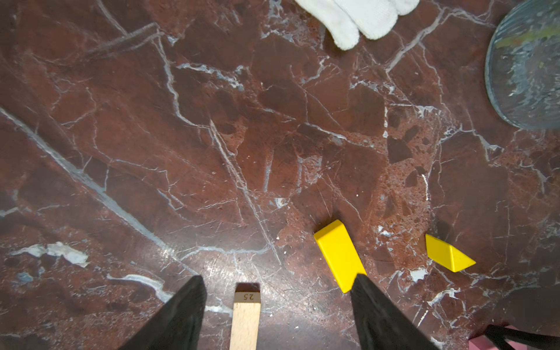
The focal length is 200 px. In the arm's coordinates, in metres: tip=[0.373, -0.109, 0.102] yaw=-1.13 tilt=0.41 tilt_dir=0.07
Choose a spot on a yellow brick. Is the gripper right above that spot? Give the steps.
Yellow brick: pixel (336, 251)
Where the gripper would land: (264, 222)
Error right in the image ≈ 0.067 m
Error up in the image ≈ -0.025 m
Image right, in the arm's axes = (cos(yaw), sin(yaw)) = (cos(-1.13), sin(-1.13)) = (0.427, -0.904)
Image up, in the arm's axes = (-sin(yaw), cos(yaw)) = (0.904, 0.427)
Move = error right · image right + error up · image up = 0.067 · (0.427, -0.904) + (-0.025) · (0.904, 0.427) = (0.006, -0.071) m
Goal = tip + move = (0.373, -0.109) + (0.006, -0.071) = (0.379, -0.180) m
Length of the move = √(0.006² + (-0.071)²) = 0.071 m
Lined up (within 0.02 m)? 0.071 ≥ 0.02, so no
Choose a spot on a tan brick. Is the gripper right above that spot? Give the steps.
Tan brick: pixel (246, 315)
Where the gripper would land: (264, 222)
Error right in the image ≈ -0.018 m
Error up in the image ≈ -0.076 m
Image right, in the arm's axes = (cos(yaw), sin(yaw)) = (cos(-1.13), sin(-1.13)) = (0.427, -0.904)
Image up, in the arm's axes = (-sin(yaw), cos(yaw)) = (0.904, 0.427)
Move = error right · image right + error up · image up = -0.018 · (0.427, -0.904) + (-0.076) · (0.904, 0.427) = (-0.076, -0.016) m
Goal = tip + move = (0.373, -0.109) + (-0.076, -0.016) = (0.297, -0.125) m
Length of the move = √((-0.076)² + (-0.016)²) = 0.078 m
Lined up (within 0.02 m)? 0.078 ≥ 0.02, so no
